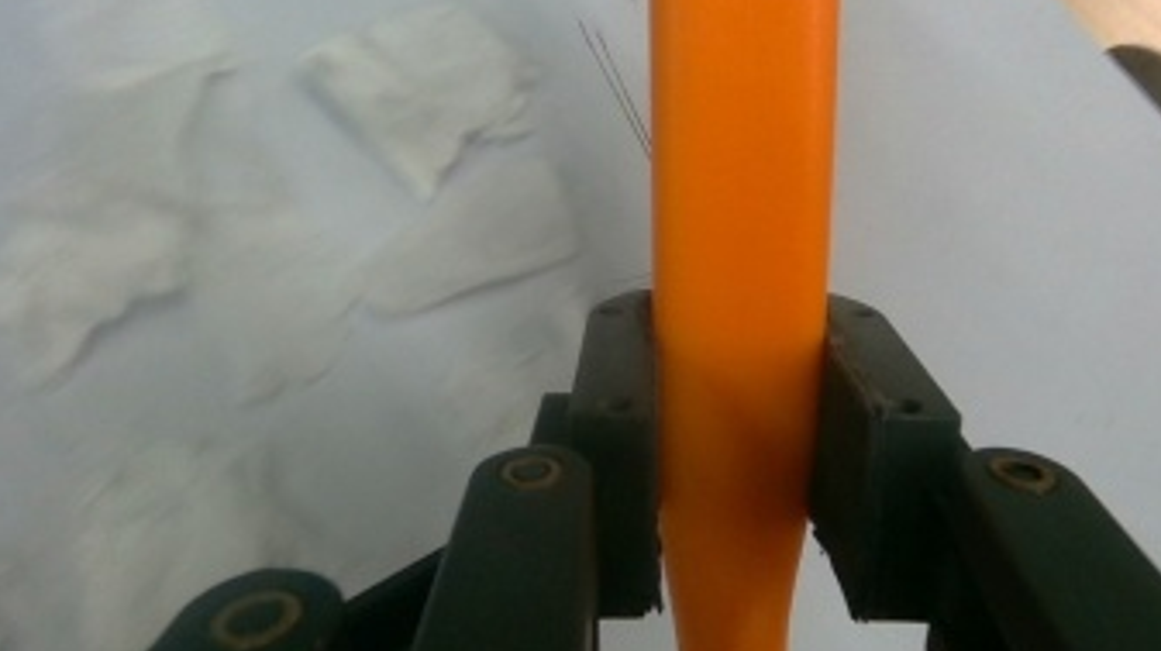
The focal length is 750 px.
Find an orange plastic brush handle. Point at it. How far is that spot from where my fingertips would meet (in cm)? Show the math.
Where the fingertips would meet: pixel (722, 356), depth: about 11.2 cm
Orange plastic brush handle: pixel (738, 246), depth: about 8.8 cm
Forward = object depth - fingertip depth = 8.8 - 11.2 = -2.4 cm
Right of the fingertips: about 0.0 cm
Down from the fingertips: about -1.4 cm
Total distance = sqrt(forward^2 + right^2 + down^2) = sqrt((-2.4)^2 + 0.0^2 + (-1.4)^2) = 2.8 cm
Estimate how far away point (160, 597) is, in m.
0.170
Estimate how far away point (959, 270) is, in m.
0.217
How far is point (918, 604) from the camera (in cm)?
7.9
